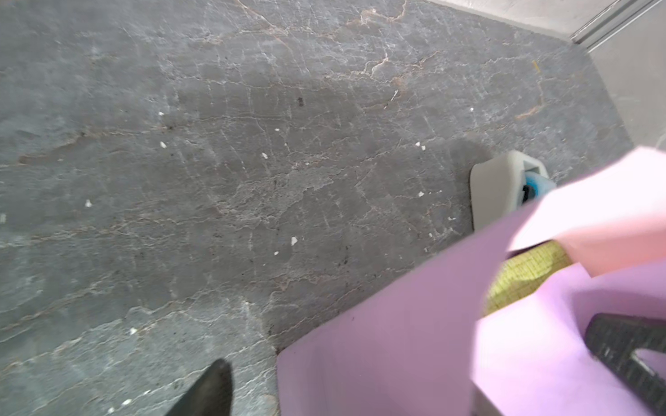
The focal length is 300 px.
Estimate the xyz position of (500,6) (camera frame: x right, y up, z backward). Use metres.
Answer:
(0.272, 0.306, -0.488)

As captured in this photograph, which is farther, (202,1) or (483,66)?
(483,66)

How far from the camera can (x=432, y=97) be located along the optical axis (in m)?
0.348

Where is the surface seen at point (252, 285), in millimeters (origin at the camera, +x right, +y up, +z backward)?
(-56, -51, -209)

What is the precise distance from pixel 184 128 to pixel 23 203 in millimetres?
101

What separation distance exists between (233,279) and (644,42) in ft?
2.528

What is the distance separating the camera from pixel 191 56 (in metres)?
0.246

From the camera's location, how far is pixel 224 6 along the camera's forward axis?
0.274 meters

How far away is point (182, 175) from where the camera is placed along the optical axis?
0.703 ft

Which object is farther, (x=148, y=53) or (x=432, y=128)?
(x=432, y=128)

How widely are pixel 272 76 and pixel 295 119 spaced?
0.044 m

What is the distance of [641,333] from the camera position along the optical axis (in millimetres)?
118

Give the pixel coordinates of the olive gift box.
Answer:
(521,278)

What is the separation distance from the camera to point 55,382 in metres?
0.157

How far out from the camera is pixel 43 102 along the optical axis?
0.195m

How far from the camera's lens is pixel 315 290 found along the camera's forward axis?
0.225 m

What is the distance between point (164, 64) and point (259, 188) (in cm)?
11.8

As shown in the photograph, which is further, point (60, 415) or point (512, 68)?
point (512, 68)
